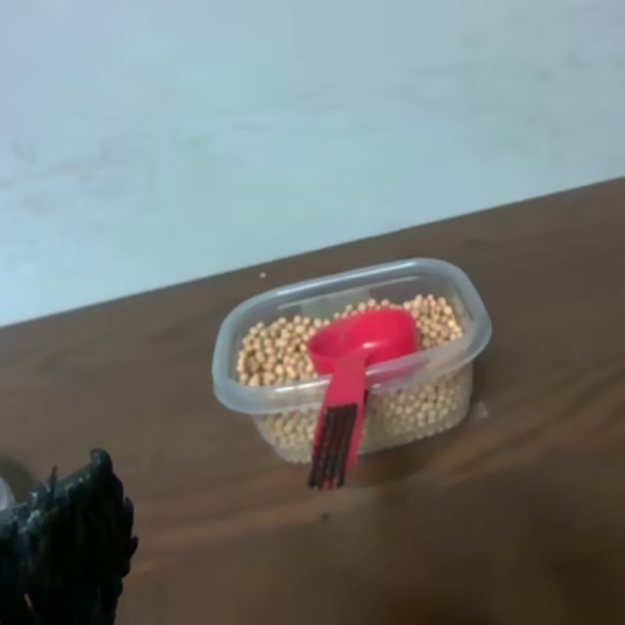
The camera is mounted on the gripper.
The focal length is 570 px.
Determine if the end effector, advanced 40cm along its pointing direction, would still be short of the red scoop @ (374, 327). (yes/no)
No
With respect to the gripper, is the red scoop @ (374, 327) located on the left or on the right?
Left
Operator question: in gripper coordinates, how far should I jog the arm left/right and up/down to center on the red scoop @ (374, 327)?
Left by 1.4cm; down by 8.3cm
